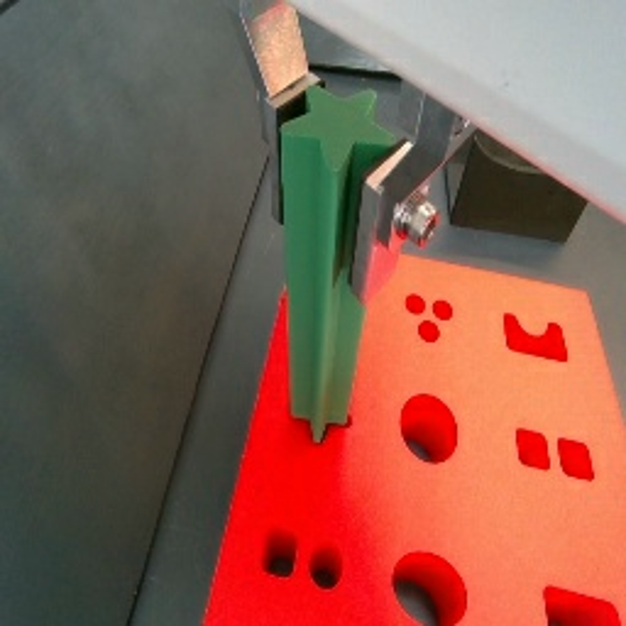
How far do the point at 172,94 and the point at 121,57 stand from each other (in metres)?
0.047

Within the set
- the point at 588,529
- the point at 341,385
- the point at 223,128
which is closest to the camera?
the point at 341,385

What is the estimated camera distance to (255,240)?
15.19 inches

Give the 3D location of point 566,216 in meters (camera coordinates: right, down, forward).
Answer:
(0.257, -0.074, 0.375)

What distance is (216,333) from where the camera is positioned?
0.330m

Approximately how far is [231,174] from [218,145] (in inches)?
0.96

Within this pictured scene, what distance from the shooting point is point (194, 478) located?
0.270 metres

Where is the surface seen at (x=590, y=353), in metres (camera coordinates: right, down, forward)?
(0.200, 0.020, 0.265)

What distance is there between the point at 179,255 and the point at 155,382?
8.4 cm

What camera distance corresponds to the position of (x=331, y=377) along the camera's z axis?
0.183 meters

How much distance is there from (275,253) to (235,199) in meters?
0.057

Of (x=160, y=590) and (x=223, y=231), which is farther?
(x=223, y=231)

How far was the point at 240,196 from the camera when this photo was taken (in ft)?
1.277

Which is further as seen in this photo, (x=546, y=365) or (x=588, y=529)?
(x=546, y=365)

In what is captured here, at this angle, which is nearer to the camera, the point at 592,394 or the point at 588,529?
the point at 588,529

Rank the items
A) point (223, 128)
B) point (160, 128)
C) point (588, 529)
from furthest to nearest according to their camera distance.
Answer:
point (223, 128)
point (160, 128)
point (588, 529)

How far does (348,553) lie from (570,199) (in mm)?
334

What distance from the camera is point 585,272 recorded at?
0.373 metres

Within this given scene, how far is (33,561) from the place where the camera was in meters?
0.196

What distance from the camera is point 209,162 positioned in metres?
0.366

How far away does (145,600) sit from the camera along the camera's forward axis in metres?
0.233

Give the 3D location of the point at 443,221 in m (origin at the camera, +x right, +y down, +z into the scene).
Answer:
(0.147, -0.075, 0.405)
